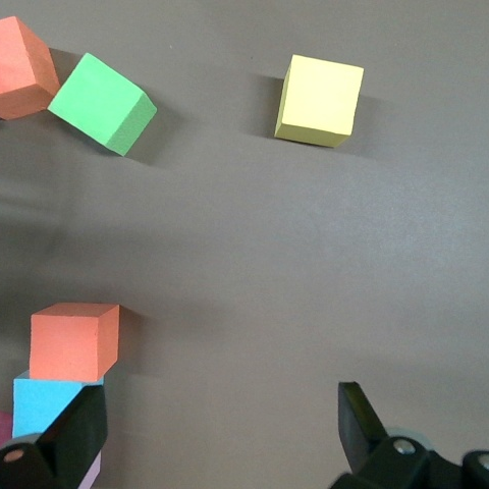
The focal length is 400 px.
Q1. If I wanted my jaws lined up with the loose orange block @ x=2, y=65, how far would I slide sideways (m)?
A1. 0.198 m to the left.

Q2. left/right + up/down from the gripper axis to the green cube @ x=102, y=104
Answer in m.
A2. 0.114 m to the left; 0.161 m up.

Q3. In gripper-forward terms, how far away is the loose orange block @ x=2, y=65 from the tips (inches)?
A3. 7.7 in.

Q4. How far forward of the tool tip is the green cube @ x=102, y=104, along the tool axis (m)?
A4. 0.195 m.

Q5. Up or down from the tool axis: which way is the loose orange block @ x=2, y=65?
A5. Up.

